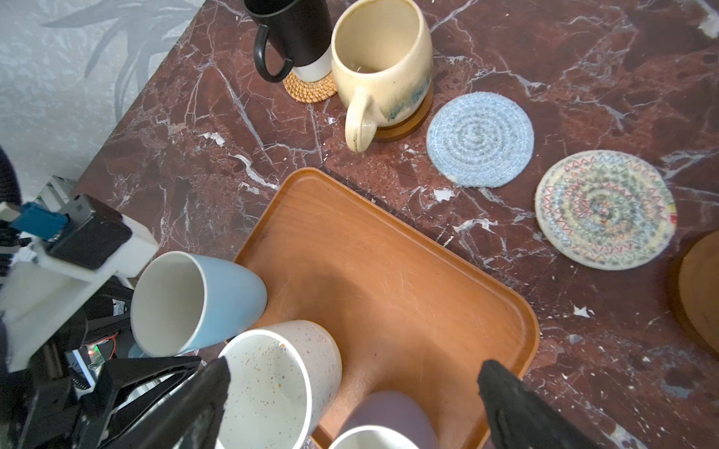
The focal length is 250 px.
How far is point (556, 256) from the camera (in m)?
0.241
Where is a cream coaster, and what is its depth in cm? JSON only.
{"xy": [605, 210], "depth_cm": 23.2}
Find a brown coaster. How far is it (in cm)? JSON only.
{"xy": [408, 124], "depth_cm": 29.7}
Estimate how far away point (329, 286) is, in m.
0.290
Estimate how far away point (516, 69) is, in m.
0.288
